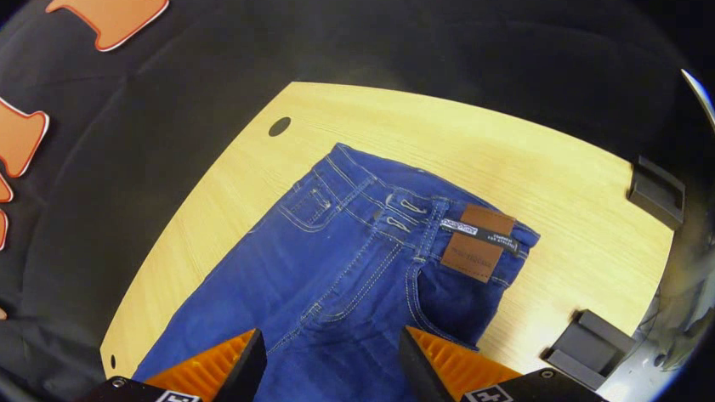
Under 20 centimetres from the camera, point column 469, row 283? yep
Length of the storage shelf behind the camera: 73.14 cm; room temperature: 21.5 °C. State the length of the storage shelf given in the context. 73.14 cm
Does point column 456, row 79 lie beyond 100 centimetres of the camera? nope
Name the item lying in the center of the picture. It is a pair of blue denim jeans.
Guess how far the waist near column 366, row 184 is from the lens. Answer in centimetres. Leave out the unit. 29.9
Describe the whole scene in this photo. A pair of blue jeans lies on a pale wooden tabletop, with a brown patch and a tag at the waistband. Two gripper fingers with orange pads reach in from the bottom edge. The surroundings are mostly black fabric, with some orange shapes on the left and dark fittings on the right.
